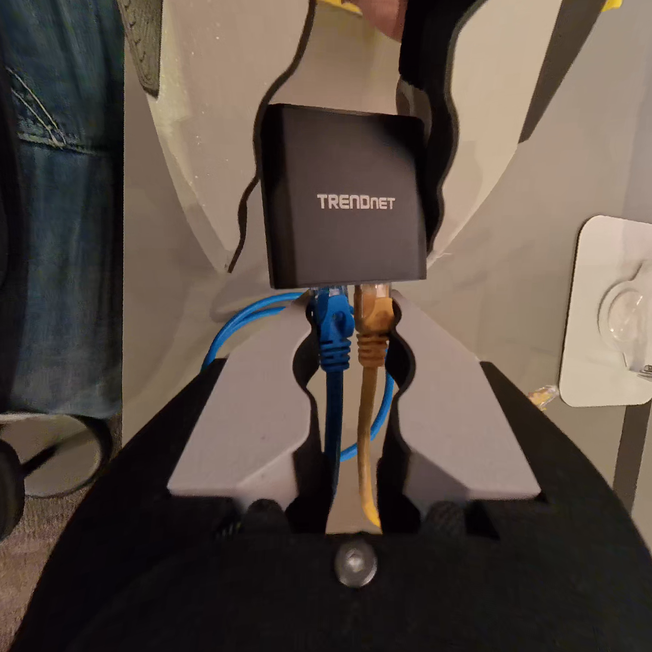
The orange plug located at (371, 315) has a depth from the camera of 12 centimeters.
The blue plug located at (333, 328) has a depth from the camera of 11 centimeters.
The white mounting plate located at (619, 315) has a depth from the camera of 39 centimeters.
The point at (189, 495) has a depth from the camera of 6 centimeters.
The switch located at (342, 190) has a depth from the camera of 10 centimeters.
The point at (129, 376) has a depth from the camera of 29 centimeters.
